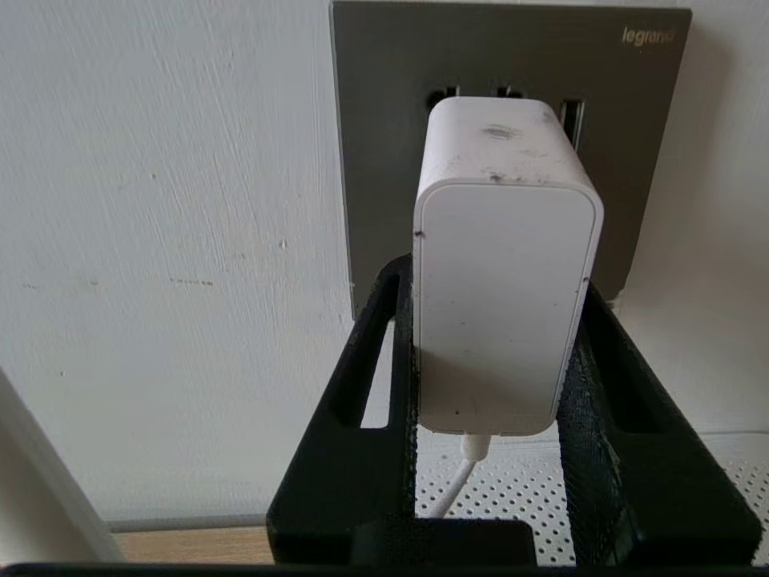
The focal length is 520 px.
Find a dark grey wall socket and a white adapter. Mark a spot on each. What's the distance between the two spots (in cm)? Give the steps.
Dark grey wall socket: pixel (585, 58), depth ≈ 13.0 cm
White adapter: pixel (508, 209), depth ≈ 8.3 cm
Offset in the image plane ≈ 5.3 cm
Depth offset = 13.0 - 8.3 = 4.7 cm
Total distance = sqrt(offset in the image plane^2 + depth offset^2) = sqrt(5.3^2 + 4.7^2) = 7.1 cm
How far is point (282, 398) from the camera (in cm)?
19.6
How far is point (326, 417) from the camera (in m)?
0.080
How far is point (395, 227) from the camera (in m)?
0.151
